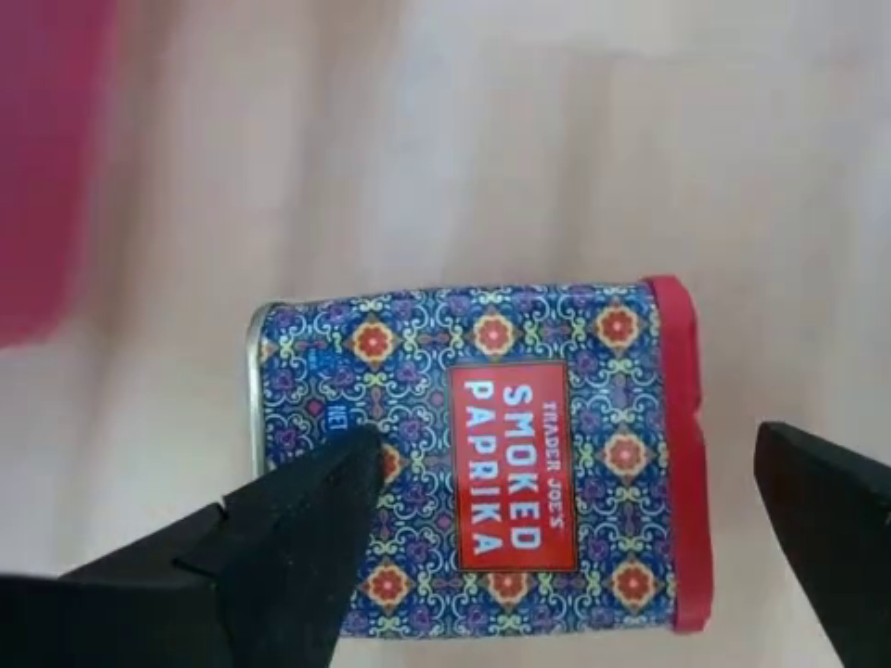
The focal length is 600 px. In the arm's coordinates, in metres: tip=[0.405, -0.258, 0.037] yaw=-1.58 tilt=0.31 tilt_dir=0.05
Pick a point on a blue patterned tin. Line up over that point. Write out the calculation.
Blue patterned tin: at (487, 446)
Spot straight below the gripper: (563, 445)
Offset right in the picture ≈ -0.014 m
Offset up in the picture ≈ 0.000 m
Picture right, in the arm's axes = (cos(yaw), sin(yaw)) = (cos(-1.58), sin(-1.58)) = (-0.009, -1.000)
Picture up, in the arm's axes = (-sin(yaw), cos(yaw)) = (1.000, -0.009)
Move = offset right * picture right + offset up * picture up = -0.014 * (-0.009, -1.000) + 0.000 * (1.000, -0.009) = (0.000, 0.014) m
Target = tip + move = (0.405, -0.258) + (0.000, 0.014) = (0.405, -0.244) m
Length of the move = sqrt(0.000^2 + 0.014^2) = 0.014 m
Lined up before the move (within 0.02 m)? 0.014 < 0.02, so yes
